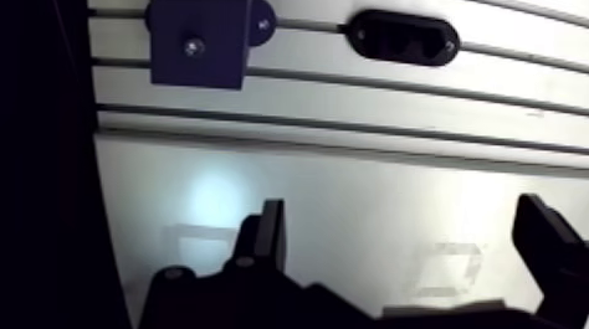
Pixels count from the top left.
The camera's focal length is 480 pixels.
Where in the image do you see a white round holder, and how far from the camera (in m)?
not in this picture

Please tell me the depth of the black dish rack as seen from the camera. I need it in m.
not in the image

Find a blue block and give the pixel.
column 200, row 31

